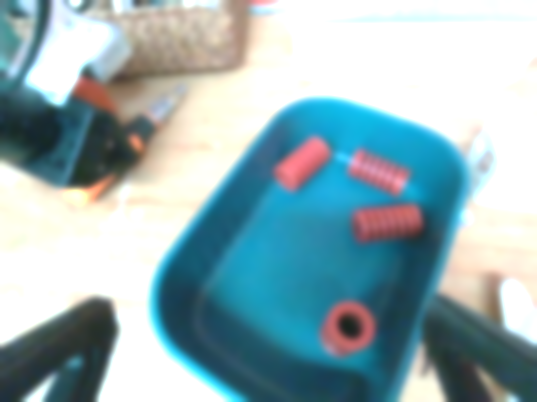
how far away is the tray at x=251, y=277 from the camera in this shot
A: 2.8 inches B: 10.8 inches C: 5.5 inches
B
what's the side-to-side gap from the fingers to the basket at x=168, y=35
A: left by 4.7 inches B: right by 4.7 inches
A
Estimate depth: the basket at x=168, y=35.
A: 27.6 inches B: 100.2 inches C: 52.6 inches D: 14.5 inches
D
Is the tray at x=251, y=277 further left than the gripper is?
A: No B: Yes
B
